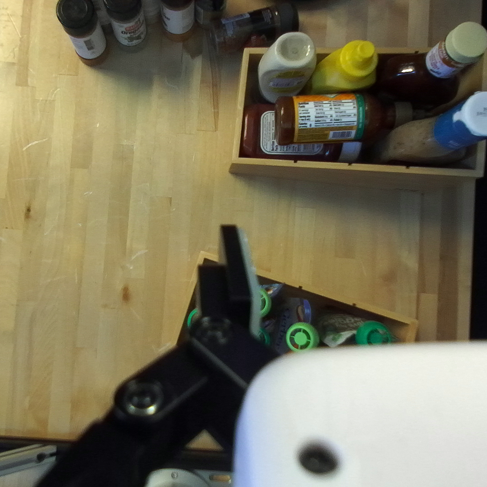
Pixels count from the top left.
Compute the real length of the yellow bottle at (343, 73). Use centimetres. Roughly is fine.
7 centimetres
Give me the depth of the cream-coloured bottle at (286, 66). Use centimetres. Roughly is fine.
50 centimetres
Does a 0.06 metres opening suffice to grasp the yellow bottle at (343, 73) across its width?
Yep
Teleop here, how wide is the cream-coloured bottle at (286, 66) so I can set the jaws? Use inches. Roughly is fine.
2 inches
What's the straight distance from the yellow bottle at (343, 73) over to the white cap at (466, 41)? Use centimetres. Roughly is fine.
12 centimetres
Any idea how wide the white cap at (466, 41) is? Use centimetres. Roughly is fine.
4 centimetres
